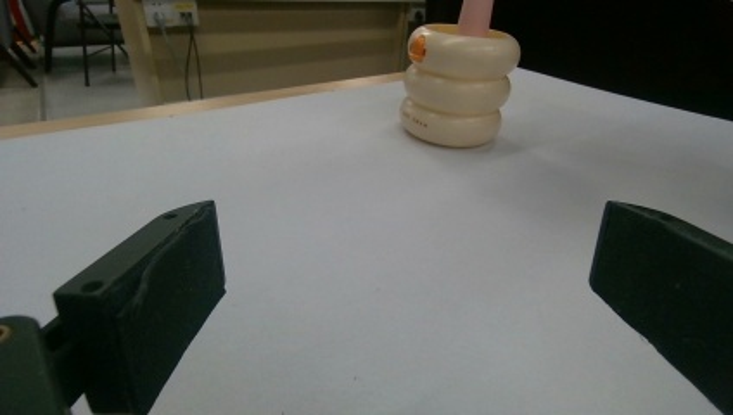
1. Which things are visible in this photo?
Two dark gripper jaws, a cream ringed object with a pink post, a white tabletop, wall sockets, cables and a chair.
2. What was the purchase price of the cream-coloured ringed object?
The photo cannot show that.
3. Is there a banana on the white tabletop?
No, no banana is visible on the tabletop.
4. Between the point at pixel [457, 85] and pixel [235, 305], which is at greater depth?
The point at pixel [457, 85].
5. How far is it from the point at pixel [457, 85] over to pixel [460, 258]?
Approx. 6.8 inches.
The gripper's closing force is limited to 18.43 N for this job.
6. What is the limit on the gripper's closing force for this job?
The gripper's closing force is limited to 18.43 N.
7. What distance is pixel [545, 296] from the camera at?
Approx. 8.1 inches.
